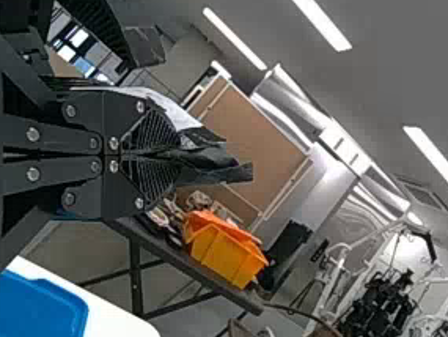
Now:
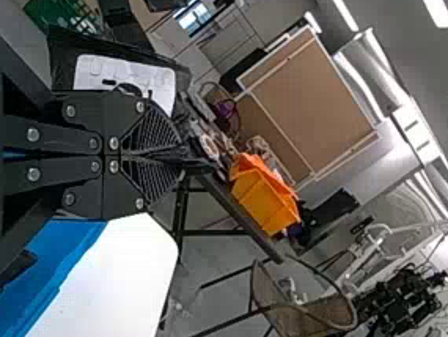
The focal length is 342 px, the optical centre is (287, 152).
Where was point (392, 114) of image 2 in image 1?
[318, 138]
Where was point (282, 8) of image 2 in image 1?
[187, 62]
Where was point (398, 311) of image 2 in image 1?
[379, 323]
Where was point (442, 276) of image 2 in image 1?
[408, 275]
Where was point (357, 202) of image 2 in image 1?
[309, 229]
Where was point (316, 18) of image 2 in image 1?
[223, 65]
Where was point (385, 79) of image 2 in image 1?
[303, 107]
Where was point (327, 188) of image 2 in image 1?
[277, 224]
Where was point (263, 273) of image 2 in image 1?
[241, 330]
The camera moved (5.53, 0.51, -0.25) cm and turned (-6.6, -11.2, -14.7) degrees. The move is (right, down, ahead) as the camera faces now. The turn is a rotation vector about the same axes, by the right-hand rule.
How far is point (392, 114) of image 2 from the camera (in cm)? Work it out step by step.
In image 1: (318, 138)
Lens distortion: small
With the camera's turn undone = (318, 138) rotated by (6.6, 11.2, 14.7) degrees = (395, 115)
Shift in x = 395 - 392 = 3 px, too small to triangulate
Estimated depth ≈ 457.9 cm
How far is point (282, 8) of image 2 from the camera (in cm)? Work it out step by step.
In image 1: (187, 62)
Lens distortion: small
With the camera's turn undone = (187, 62) rotated by (6.6, 11.2, 14.7) degrees = (284, 8)
Shift in x = 284 - 282 = 2 px, too small to triangulate
Estimated depth ≈ 613.3 cm
